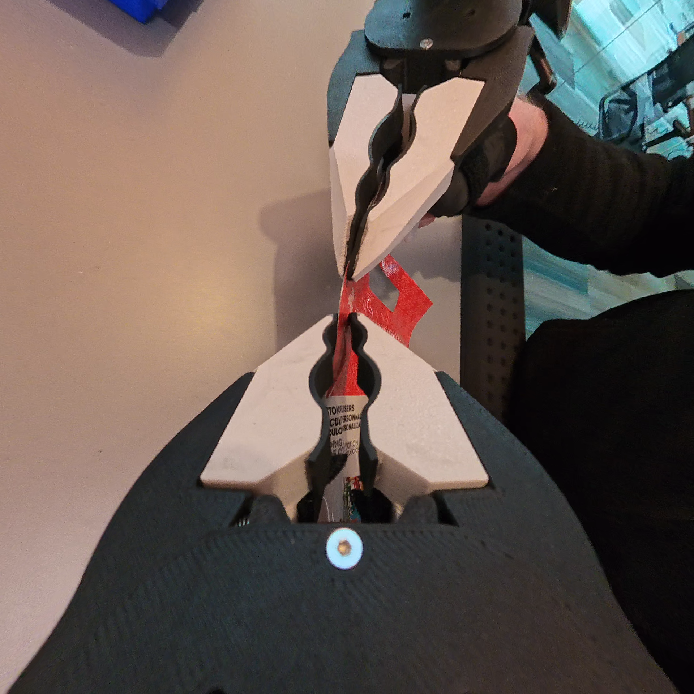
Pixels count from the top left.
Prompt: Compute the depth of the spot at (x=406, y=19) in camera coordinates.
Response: Roughly 142 millimetres

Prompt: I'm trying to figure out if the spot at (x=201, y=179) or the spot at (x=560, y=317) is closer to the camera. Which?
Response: The spot at (x=201, y=179)

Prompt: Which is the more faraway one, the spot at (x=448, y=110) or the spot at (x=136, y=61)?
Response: The spot at (x=136, y=61)

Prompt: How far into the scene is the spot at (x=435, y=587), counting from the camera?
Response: Roughly 45 millimetres

